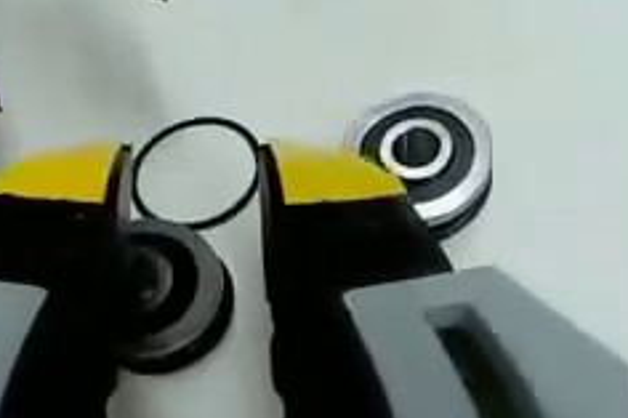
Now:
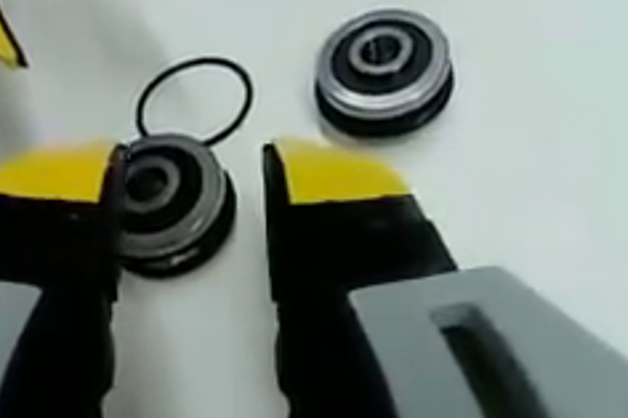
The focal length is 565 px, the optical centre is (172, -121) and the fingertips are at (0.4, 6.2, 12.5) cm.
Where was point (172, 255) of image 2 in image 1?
[168, 356]
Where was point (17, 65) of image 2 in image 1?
out of view
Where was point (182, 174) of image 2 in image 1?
[176, 272]
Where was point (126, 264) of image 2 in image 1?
[123, 362]
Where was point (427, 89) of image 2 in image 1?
[468, 194]
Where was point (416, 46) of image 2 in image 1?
[456, 145]
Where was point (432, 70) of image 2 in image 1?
[474, 174]
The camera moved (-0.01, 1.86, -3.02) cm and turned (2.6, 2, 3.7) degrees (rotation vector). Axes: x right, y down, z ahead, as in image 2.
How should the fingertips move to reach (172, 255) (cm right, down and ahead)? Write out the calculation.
In image 1: (168, 356)
Lens distortion: too large to triangulate
Estimated depth ≈ 12.6 cm
Right of the camera ≈ 0.0 cm
Down from the camera ≈ 10.0 cm
From the fingertips = (right, down, depth) - fingertips = (0.0, 10.0, 12.6) - (0.4, 6.2, 12.5) = (-0.4, 3.8, 0.1) cm
Between the fingers? no
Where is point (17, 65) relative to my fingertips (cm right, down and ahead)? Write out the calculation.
In image 1: out of view, so can't triangulate
Estimated depth ≈ 16.6 cm
Right of the camera ≈ -4.9 cm
Down from the camera ≈ 5.8 cm
From the fingertips = (right, down, depth) - fingertips = (-4.9, 5.8, 16.6) - (0.4, 6.2, 12.5) = (-5.3, -0.4, 4.1) cm
Between the fingers? no
